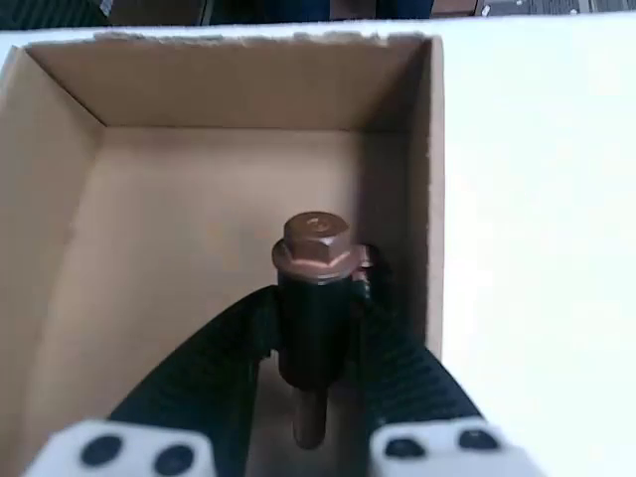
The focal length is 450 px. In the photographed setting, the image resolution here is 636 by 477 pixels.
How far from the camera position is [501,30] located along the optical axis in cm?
20.8

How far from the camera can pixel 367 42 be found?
148mm

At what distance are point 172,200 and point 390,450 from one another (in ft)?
0.503

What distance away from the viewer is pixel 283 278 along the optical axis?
0.387 ft

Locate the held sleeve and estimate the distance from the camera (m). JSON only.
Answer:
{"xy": [313, 338], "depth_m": 0.122}

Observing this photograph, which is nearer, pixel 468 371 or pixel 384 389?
pixel 384 389

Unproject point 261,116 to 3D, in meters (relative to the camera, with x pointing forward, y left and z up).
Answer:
(0.189, 0.027, 0.051)

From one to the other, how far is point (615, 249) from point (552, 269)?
2.4 centimetres

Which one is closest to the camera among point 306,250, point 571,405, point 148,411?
point 148,411

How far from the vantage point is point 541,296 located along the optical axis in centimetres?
16.2

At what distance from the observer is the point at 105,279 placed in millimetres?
187

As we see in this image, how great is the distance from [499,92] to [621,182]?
0.201 ft

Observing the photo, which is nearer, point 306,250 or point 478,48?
point 306,250

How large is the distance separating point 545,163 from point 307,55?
0.103 meters

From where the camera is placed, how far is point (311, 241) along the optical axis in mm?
112

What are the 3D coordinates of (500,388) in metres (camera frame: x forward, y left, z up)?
(0.153, -0.059, -0.051)

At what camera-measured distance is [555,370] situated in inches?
6.01

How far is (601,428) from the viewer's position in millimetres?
144
